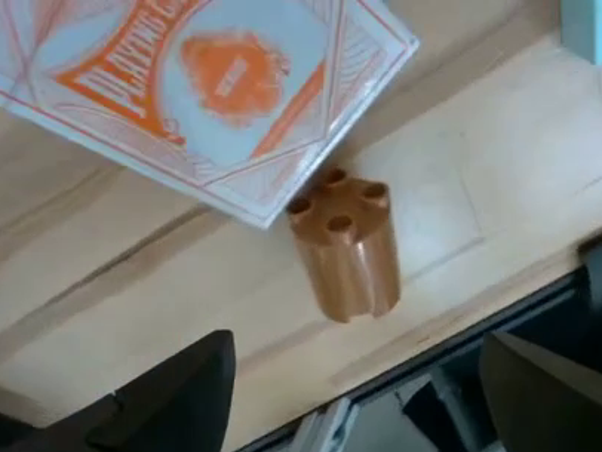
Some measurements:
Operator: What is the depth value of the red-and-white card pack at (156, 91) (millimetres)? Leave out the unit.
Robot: 107
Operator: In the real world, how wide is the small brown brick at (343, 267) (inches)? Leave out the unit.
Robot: 1
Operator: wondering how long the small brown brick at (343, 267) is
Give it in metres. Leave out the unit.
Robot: 0.05
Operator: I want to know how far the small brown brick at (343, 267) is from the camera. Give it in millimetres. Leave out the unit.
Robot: 147
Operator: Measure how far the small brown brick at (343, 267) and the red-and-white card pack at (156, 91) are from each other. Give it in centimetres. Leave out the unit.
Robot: 7
